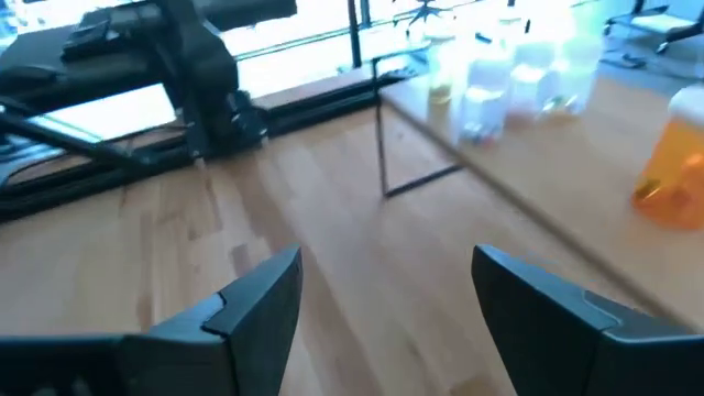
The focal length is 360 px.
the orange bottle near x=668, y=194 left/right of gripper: right
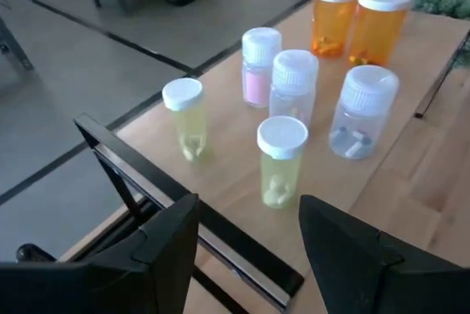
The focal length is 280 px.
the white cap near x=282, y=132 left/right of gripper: right
